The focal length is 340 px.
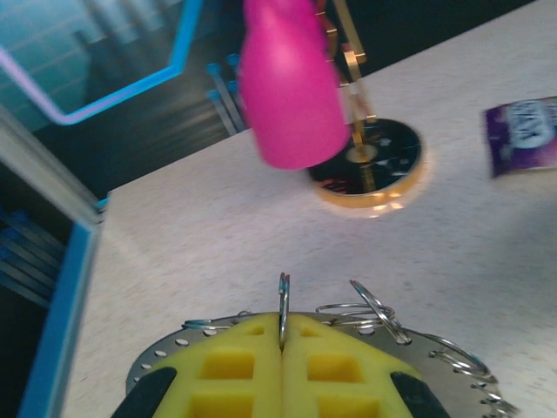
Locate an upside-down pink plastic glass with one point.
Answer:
(291,87)

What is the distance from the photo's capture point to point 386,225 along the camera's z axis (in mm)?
386

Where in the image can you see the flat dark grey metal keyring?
(457, 370)

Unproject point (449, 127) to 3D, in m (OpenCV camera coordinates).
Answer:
(0.233, -0.110, 0.457)

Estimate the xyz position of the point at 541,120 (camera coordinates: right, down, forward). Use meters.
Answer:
(0.286, -0.095, 0.364)

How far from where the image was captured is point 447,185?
394mm

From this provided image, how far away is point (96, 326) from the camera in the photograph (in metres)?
0.435

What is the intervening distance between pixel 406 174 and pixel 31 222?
56.6cm

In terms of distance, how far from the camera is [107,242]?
55.0 cm

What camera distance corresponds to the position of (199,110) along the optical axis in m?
0.597

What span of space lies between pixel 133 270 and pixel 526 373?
0.458m

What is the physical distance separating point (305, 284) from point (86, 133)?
1.535 ft

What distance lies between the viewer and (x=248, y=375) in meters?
0.073

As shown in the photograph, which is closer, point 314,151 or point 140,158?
point 314,151

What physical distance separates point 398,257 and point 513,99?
29.0 cm

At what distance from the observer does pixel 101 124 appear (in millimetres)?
576

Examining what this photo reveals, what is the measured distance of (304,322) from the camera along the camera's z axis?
0.276 ft

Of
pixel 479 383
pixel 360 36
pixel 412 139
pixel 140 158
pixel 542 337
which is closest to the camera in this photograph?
pixel 479 383

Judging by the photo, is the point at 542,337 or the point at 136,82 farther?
the point at 136,82
